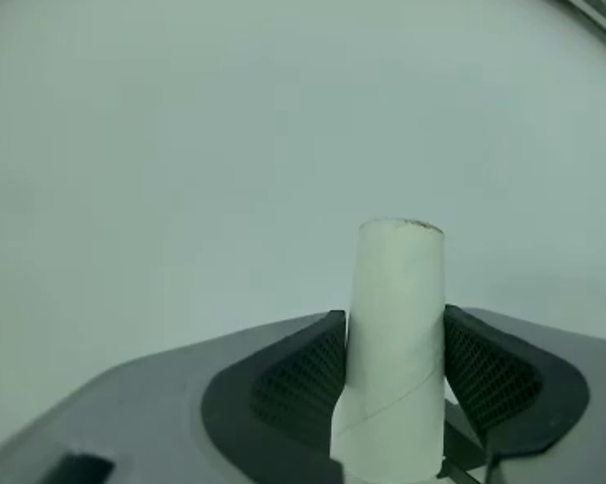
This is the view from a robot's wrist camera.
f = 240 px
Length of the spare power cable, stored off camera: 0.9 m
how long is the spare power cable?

0.9 m

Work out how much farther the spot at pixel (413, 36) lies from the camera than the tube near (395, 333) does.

The additional distance from the camera to the spot at pixel (413, 36), beyond the tube near (395, 333), is 7.3 inches.

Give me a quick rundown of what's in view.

A gripper with two dark, textured finger pads is holding a pale cylinder upright between them. Behind it is a plain, pale greenish-grey surface with nothing on it that I can make out. A bit of a darker curved edge shows in the top right corner.

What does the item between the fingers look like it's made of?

It looks like paper or cardboard, going by the diagonal seam, but I can't be certain.

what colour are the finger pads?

They're black or very dark grey.

